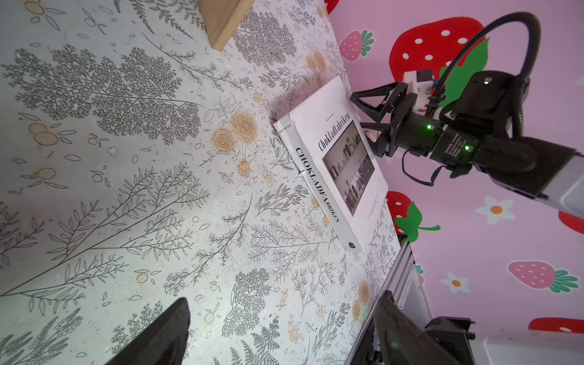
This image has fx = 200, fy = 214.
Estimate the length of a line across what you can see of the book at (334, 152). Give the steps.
Real size ≈ 25.4 cm
Edge pixels: (305, 99), (374, 224)
Apparent size = √((374 − 305)² + (224 − 99)²) = 143 px
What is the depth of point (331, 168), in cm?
32.8
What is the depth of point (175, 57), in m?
0.223
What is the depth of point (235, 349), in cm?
21.1
